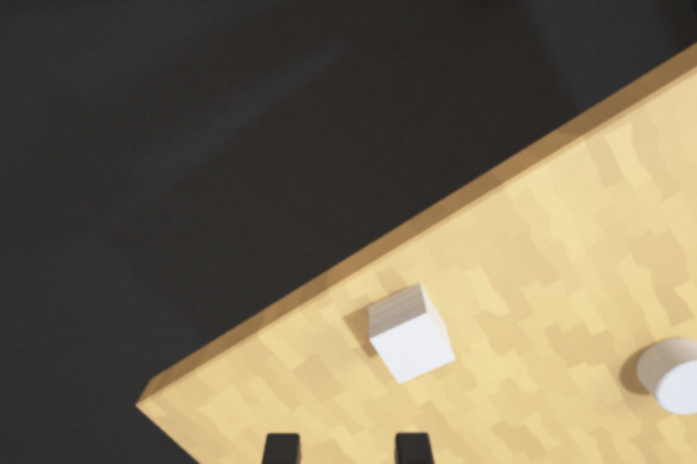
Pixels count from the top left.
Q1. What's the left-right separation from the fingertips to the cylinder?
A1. Something like 0.181 meters to the right.

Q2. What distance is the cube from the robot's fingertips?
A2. The fingertips are 0.122 meters from the cube.

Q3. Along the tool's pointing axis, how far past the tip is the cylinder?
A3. 0.115 meters more.

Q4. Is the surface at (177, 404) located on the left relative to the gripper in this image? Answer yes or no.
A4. Yes.

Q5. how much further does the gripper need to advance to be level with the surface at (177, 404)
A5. I'd say 0.147 meters.

